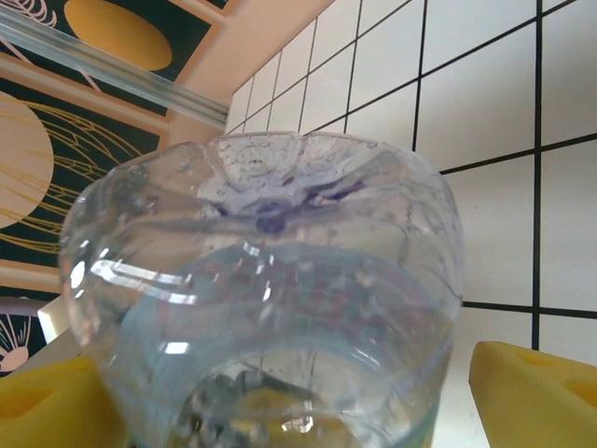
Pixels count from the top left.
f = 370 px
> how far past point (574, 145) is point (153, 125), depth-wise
561 mm
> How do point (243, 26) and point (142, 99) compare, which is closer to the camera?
point (243, 26)
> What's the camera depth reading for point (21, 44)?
651 mm
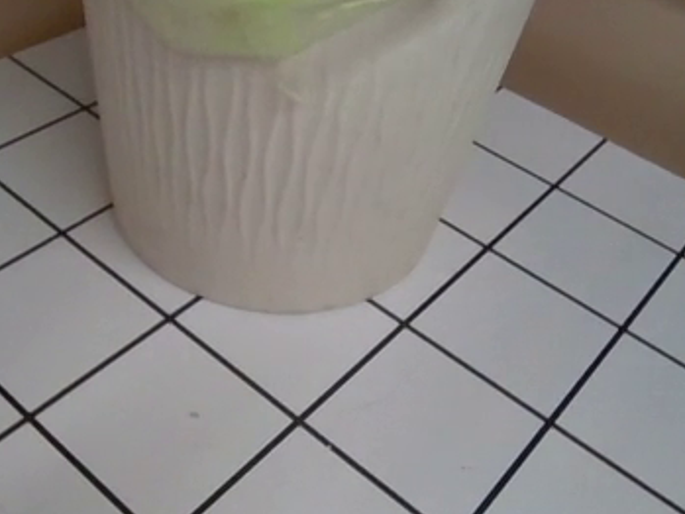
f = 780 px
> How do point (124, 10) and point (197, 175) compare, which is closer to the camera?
point (124, 10)
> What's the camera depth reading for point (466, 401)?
440 mm
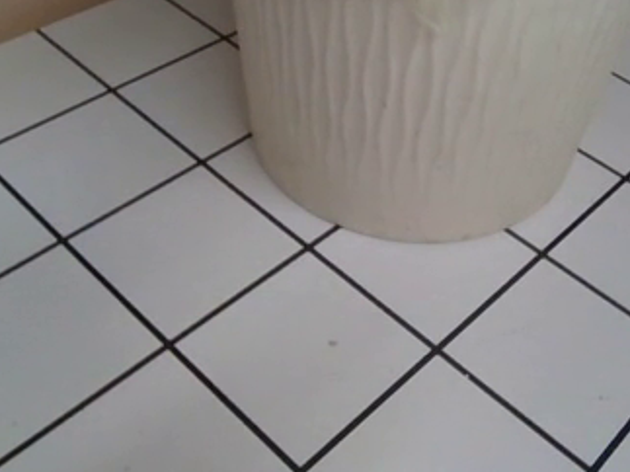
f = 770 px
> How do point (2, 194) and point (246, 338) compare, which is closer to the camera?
point (246, 338)
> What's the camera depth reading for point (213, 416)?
383 mm
